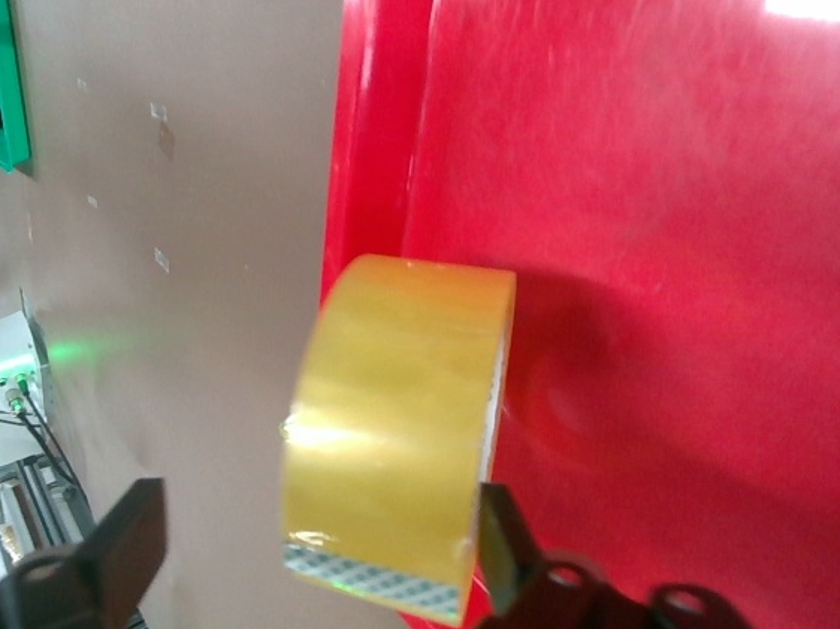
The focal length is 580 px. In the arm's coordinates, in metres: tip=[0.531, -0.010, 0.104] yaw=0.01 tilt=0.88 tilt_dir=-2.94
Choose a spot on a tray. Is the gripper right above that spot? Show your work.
Tray: pixel (630, 154)
Where the gripper would land: (327, 499)
Offset right in the picture ≈ 0.028 m
Offset up in the picture ≈ 0.093 m
Picture right, in the arm's axes = (cos(yaw), sin(yaw)) = (cos(0.01), sin(0.01)) = (1.000, 0.010)
Picture up, in the arm's axes = (-sin(yaw), cos(yaw)) = (-0.010, 1.000)
Move = offset right × picture right + offset up × picture up = 0.028 × (1.000, 0.010) + 0.093 × (-0.010, 1.000) = (0.027, 0.093) m
New position = tip + move = (0.531, -0.010) + (0.027, 0.093) = (0.558, 0.083) m
Length of the move = √(0.027² + 0.093²) = 0.097 m
Lined up (within 0.02 m)? 0.097 ≥ 0.02, so no
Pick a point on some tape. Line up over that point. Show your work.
Tape: pixel (399, 423)
Where the gripper would land: (327, 499)
Offset right in the picture ≈ 0.012 m
Offset up in the picture ≈ 0.023 m
Picture right, in the arm's axes = (cos(yaw), sin(yaw)) = (cos(0.01), sin(0.01)) = (1.000, 0.010)
Picture up, in the arm's axes = (-sin(yaw), cos(yaw)) = (-0.010, 1.000)
Move = offset right × picture right + offset up × picture up = 0.012 × (1.000, 0.010) + 0.023 × (-0.010, 1.000) = (0.012, 0.023) m
New position = tip + move = (0.531, -0.010) + (0.012, 0.023) = (0.543, 0.013) m
Length of the move = √(0.012² + 0.023²) = 0.026 m
Already lined up (within 0.02 m)? 0.026 ≥ 0.02, so no
